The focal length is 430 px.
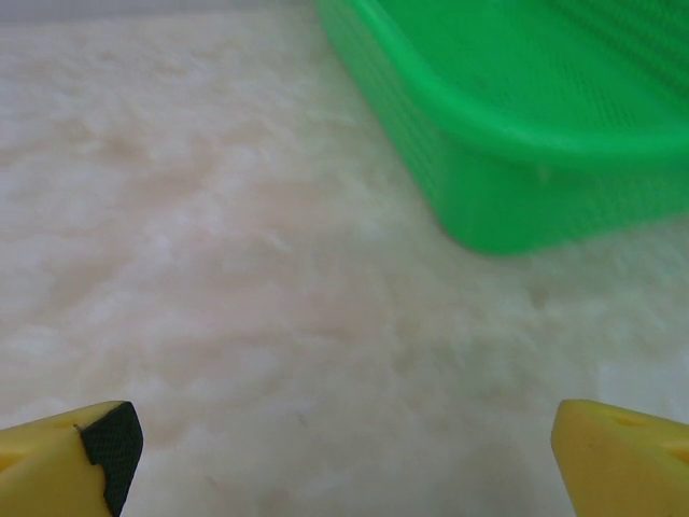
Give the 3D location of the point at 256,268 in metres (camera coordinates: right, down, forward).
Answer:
(-0.045, 0.003, 0.218)

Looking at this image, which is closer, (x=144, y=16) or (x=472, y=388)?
(x=472, y=388)

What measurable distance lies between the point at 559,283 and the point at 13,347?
10.24 inches

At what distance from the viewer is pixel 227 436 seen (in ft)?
0.543

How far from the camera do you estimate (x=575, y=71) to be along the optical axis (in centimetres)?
33.4

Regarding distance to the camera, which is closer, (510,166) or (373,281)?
(510,166)

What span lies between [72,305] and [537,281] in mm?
230

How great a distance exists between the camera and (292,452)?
162 millimetres

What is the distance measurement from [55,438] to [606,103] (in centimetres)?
36.5

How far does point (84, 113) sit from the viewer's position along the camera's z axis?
0.309 metres

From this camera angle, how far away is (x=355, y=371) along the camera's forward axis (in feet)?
0.599

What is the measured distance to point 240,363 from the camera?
7.29 inches

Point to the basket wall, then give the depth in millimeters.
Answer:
(518, 199), 171 millimeters

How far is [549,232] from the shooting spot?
199mm

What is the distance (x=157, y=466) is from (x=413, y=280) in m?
0.137

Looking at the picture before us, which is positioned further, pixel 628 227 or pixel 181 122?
pixel 181 122

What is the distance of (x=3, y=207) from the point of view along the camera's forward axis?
24.7 centimetres

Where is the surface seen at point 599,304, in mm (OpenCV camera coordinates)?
(123, 20, 203)
